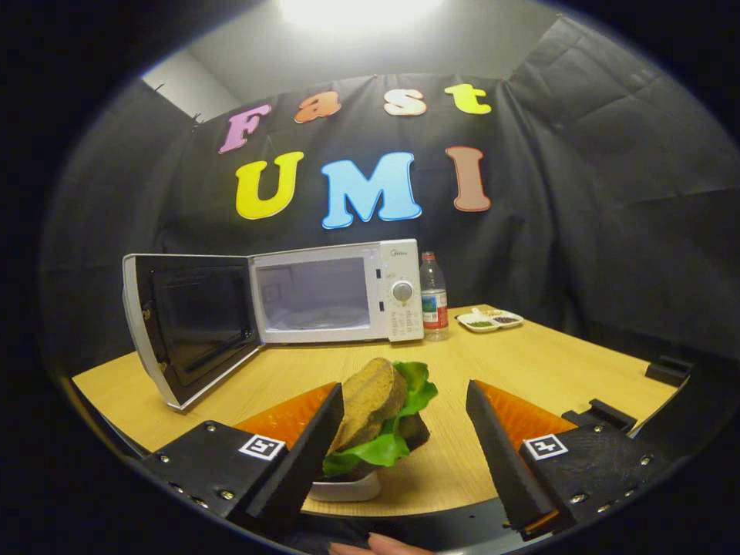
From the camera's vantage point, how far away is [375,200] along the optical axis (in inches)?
33.43

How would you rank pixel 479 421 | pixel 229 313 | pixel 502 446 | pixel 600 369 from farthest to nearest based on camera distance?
pixel 229 313 > pixel 600 369 > pixel 479 421 > pixel 502 446

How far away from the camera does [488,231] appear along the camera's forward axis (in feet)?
2.702

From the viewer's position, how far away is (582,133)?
1.651 feet

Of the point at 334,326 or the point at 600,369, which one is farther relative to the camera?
the point at 334,326

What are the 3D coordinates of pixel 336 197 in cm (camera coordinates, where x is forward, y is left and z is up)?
(86.7, 12.8, 32.8)

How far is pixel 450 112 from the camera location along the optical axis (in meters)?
0.833

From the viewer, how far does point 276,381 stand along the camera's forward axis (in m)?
0.369

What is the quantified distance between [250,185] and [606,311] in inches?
54.50

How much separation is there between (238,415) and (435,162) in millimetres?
997

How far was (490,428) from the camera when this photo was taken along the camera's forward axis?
8.1 cm

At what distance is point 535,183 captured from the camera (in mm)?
747

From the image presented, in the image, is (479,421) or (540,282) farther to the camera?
(540,282)

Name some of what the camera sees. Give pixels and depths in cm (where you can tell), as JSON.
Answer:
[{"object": "small white dish", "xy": [346, 487]}, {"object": "little tray", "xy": [490, 320], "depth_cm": 57.5}, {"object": "tabletop", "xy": [464, 361], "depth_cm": 38.9}, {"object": "water bottle", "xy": [433, 297]}, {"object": "sandwich", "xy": [378, 417]}, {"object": "white microwave", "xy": [337, 291], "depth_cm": 58.2}]

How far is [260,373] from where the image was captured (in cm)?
40.4

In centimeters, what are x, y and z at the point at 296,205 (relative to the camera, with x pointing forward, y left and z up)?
(88.3, 28.1, 30.6)

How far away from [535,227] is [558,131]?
493 mm

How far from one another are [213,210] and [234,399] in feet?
3.112
